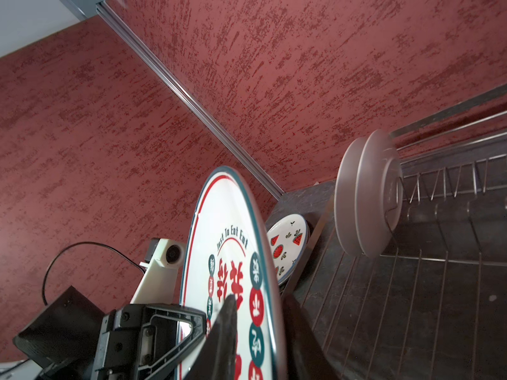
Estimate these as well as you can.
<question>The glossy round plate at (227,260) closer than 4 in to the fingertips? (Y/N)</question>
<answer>Y</answer>
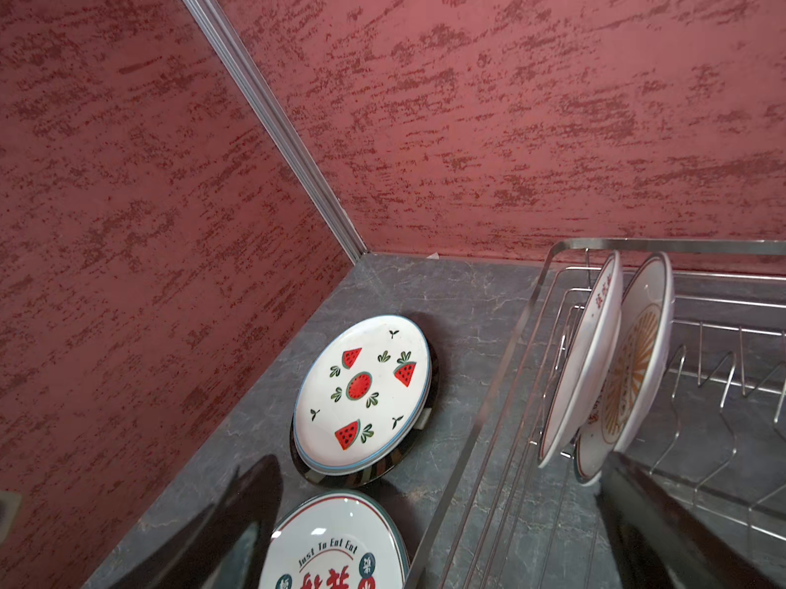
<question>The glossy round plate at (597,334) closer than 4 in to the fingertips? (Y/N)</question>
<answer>N</answer>
